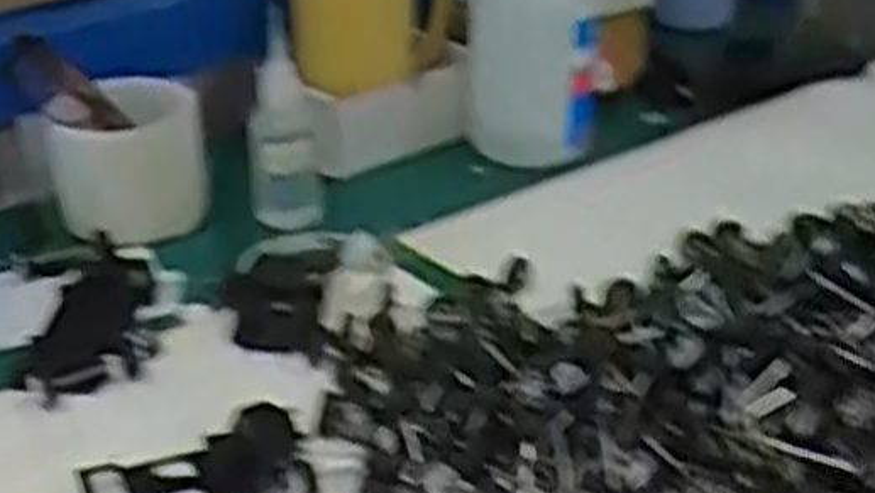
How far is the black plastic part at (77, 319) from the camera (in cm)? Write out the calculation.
Edges: (141, 259), (51, 406)
Physical span ~ 9.1 cm
Apparent span = sqrt((141 - 51)**2 + (406 - 259)**2) = 172 px
Focal length ~ 1300 px
Depth = focal length * physical span / apparent span = 1300 * 9.1 / 172 = 68.8 cm
